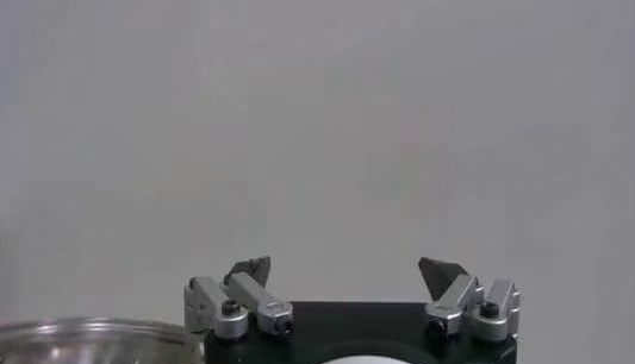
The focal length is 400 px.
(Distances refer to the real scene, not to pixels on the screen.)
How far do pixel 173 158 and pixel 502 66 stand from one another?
1.618 feet

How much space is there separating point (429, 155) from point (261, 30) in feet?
1.045

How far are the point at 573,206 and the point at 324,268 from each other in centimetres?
30.4

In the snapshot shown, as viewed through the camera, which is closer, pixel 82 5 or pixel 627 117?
pixel 627 117

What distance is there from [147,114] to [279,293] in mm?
370

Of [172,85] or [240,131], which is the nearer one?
[240,131]

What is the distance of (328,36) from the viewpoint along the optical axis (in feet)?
1.832

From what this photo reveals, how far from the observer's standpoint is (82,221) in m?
0.686

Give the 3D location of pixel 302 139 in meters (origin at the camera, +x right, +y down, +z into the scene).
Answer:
(-0.021, -0.059, 0.555)

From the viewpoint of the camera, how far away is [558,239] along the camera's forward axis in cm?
43.4

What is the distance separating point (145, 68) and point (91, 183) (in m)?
0.220

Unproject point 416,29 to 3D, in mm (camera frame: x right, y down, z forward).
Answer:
(132, -204, 520)

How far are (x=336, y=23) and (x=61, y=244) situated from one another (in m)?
0.598

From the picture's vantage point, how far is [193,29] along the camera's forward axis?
2.121 ft

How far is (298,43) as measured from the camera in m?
0.573

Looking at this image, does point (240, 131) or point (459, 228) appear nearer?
point (459, 228)

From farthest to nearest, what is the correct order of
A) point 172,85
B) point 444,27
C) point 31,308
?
point 31,308
point 172,85
point 444,27

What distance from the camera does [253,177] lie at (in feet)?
1.888

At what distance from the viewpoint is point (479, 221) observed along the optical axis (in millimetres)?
463

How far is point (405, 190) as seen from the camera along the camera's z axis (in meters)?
0.496

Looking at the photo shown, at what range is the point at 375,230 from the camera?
503 millimetres

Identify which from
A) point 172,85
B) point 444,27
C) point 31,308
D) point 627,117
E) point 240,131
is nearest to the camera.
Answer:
point 627,117

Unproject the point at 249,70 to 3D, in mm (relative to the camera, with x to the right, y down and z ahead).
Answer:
(-103, -169, 599)
